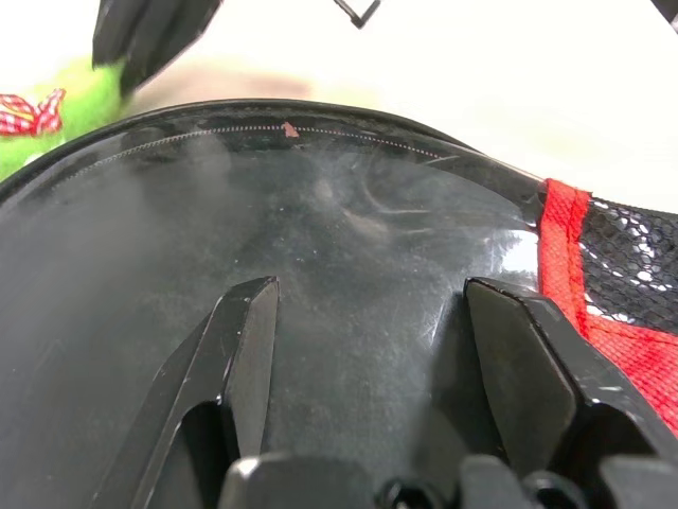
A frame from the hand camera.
Prompt: Which is farther out, the spot at pixel (211, 139) or the spot at pixel (212, 407)?
Response: spot at pixel (211, 139)

Prompt: Is the spot at pixel (96, 334) nearer to the point the photo was taken from than the spot at pixel (189, 187)? Write 1 for yes and 0 for no.
Response: 1

Prompt: Check the photo: how much farther is the spot at pixel (230, 196) than the spot at pixel (167, 420) (millimetres)?
Response: 79

Prompt: Depth of the spot at pixel (149, 255) from the viewer (millimetres)?
Response: 120

Prompt: Measure the straight-line distance from the spot at pixel (96, 334) to the spot at pixel (167, 420). (Unit: millimetres)
Response: 60

Prompt: Could you tell me how far apart the spot at pixel (189, 187) and the spot at pixel (211, 139) really are (millimetres)?
Response: 23

Prompt: how far away is the spot at pixel (230, 196) from the spot at pixel (212, 407)
(Unit: millimetres)
Response: 89

